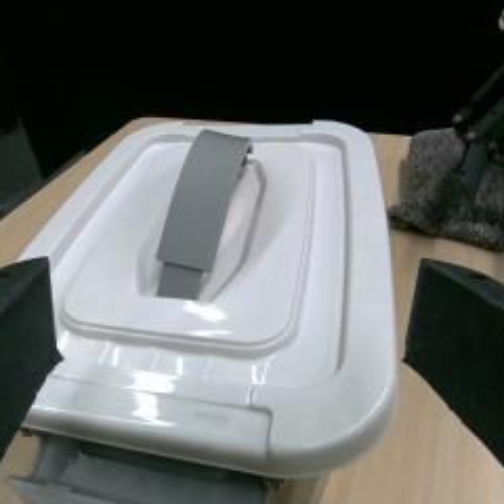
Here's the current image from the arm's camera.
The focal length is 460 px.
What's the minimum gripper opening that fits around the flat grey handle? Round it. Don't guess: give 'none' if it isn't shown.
approximately 0.02 meters
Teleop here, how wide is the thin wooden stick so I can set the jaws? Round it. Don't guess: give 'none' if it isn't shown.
none
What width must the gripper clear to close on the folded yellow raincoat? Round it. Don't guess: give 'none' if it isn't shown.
none
